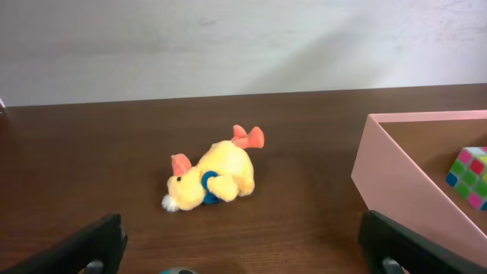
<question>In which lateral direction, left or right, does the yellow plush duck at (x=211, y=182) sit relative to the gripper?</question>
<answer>left</answer>
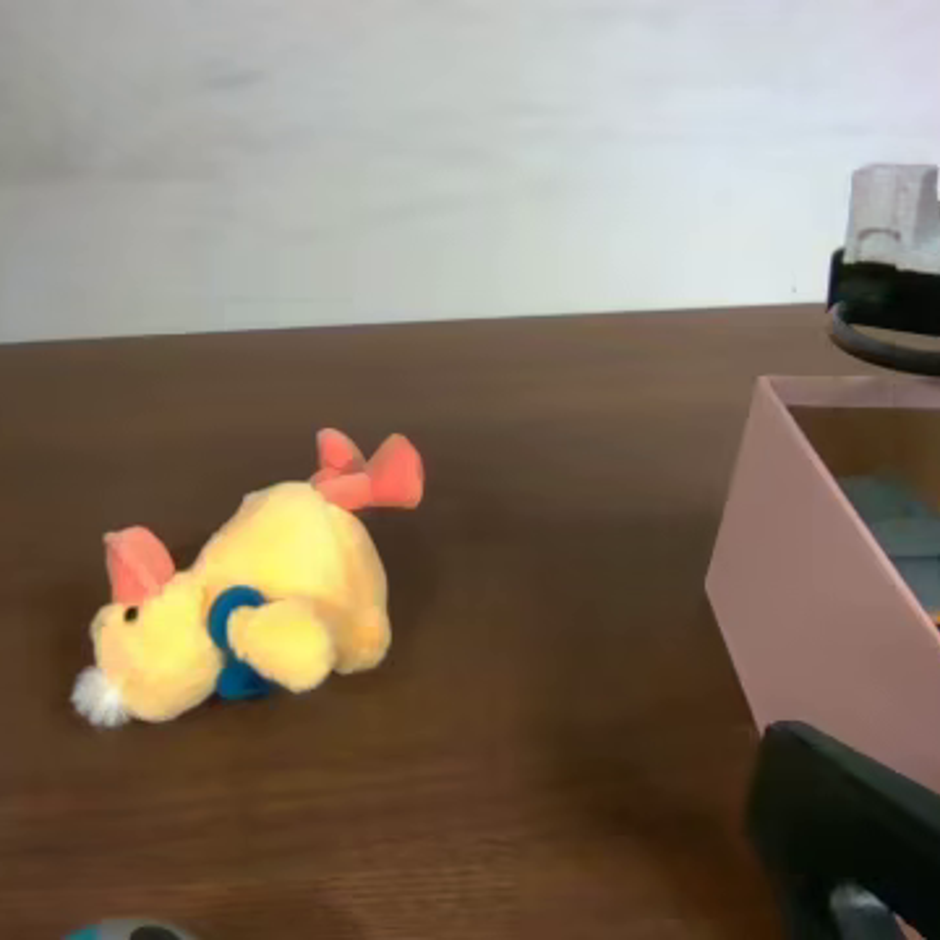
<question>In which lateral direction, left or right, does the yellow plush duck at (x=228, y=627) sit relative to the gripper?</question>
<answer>left</answer>
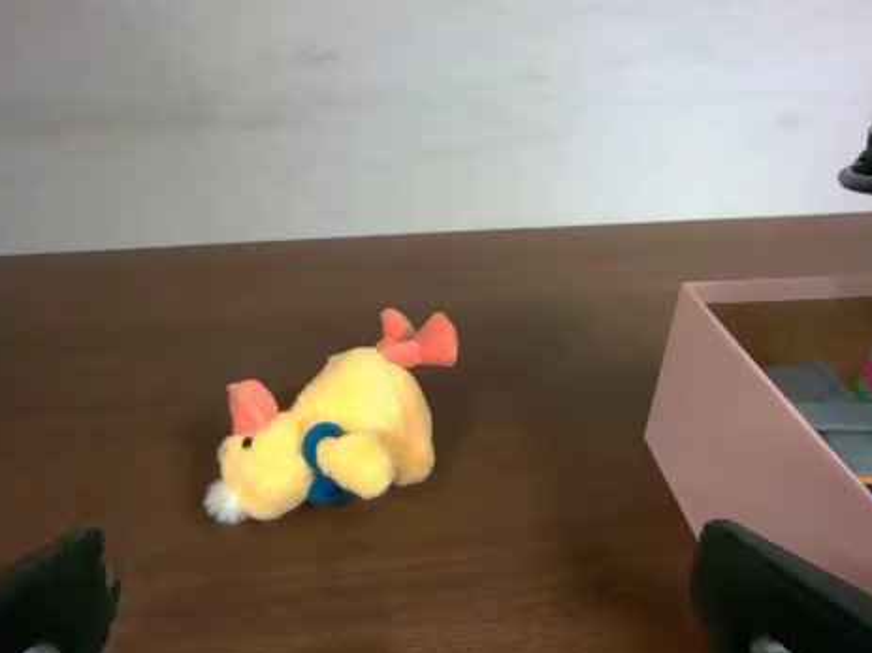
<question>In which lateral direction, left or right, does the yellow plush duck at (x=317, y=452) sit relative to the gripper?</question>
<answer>left</answer>
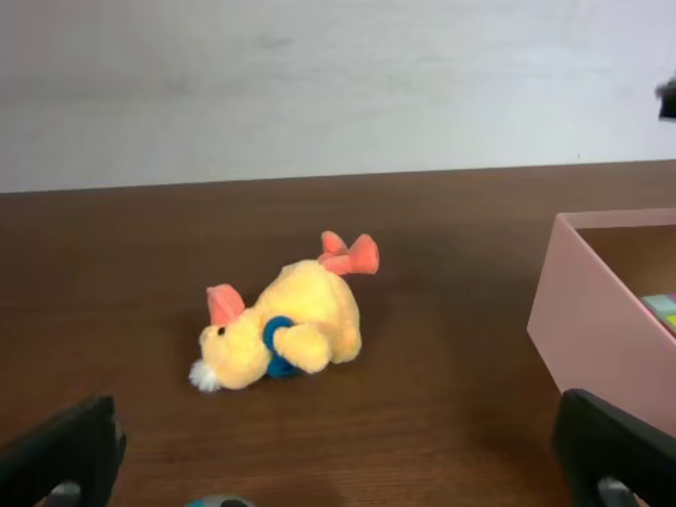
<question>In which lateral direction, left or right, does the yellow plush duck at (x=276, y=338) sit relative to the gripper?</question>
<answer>left</answer>
